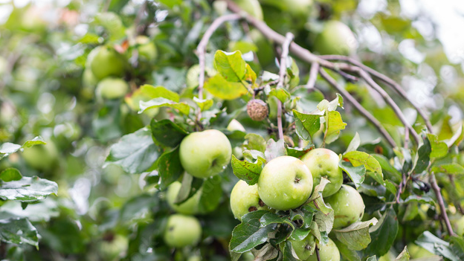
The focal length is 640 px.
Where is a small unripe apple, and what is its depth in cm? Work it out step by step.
Location: (285, 183)
Endpoints: (262, 201), (306, 166)
Span in pixels = sqrt((306 - 262)**2 + (201 - 166)**2) = 56 px
Actual span ~ 5.8 cm
Distance = focal length * actual span / span in pixels = 640 * 5.8 / 56 = 66.3 cm
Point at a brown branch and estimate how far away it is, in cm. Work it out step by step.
Location: (359, 108)
Endpoints: (320, 70), (397, 146)
Span in pixels = sqrt((397 - 320)**2 + (146 - 70)**2) = 108 px
Actual span ~ 14.6 cm
Distance = focal length * actual span / span in pixels = 640 * 14.6 / 108 = 86.5 cm
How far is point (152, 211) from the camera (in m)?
1.094
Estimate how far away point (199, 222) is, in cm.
104.1
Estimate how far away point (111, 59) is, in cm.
112.9
